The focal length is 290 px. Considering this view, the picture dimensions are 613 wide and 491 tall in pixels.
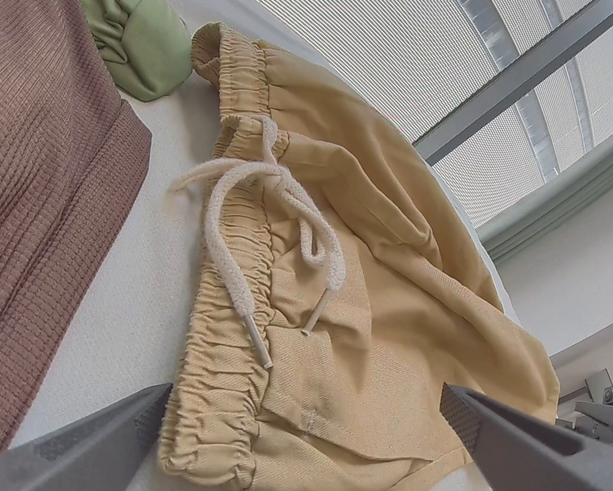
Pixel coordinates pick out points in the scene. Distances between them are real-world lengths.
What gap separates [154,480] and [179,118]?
0.594 ft

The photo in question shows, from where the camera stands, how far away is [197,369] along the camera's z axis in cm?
8.0

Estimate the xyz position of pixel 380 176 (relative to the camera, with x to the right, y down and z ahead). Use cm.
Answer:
(4.6, -4.2, 17.0)

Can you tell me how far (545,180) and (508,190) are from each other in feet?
1.00

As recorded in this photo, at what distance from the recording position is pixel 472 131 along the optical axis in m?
1.24

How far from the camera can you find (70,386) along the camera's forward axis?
0.201 ft

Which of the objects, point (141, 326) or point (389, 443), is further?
point (389, 443)

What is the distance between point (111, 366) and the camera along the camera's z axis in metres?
0.07

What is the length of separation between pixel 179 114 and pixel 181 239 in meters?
0.10

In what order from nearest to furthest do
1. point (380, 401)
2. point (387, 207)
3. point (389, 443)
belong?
point (389, 443) → point (380, 401) → point (387, 207)

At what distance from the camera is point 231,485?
0.225 feet

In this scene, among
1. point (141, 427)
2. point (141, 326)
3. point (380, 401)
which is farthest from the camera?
point (380, 401)

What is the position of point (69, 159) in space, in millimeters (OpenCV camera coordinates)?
(-85, -31, 81)

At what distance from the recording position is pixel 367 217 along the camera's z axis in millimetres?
174

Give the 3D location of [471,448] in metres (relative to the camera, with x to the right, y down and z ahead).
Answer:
(0.050, 0.061, 0.067)

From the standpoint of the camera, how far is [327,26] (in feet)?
3.10

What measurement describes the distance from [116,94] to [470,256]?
277 millimetres

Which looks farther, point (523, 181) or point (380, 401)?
point (523, 181)

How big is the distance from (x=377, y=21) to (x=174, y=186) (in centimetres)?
122.8

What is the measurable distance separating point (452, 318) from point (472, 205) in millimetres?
1715

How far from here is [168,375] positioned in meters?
0.08

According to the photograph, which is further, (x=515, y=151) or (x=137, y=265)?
(x=515, y=151)

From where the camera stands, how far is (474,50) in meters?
1.02
